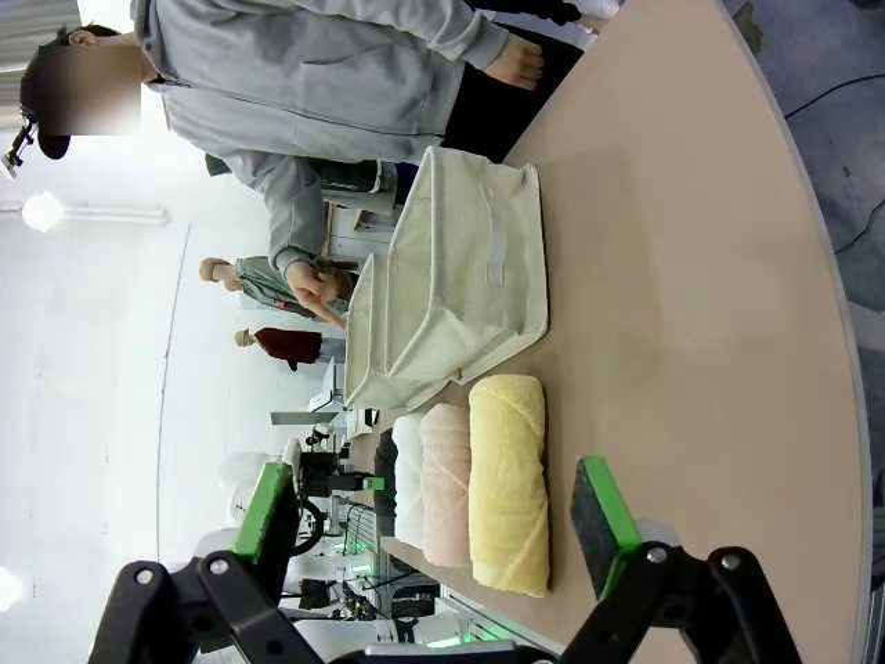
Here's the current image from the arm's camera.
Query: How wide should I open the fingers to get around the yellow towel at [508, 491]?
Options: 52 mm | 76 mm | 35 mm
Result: 76 mm
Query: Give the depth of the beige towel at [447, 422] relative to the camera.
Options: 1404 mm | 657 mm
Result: 657 mm
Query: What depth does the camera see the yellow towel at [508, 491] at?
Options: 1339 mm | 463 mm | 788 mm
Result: 463 mm
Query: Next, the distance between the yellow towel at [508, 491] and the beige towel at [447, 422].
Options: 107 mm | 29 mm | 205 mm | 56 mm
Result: 205 mm
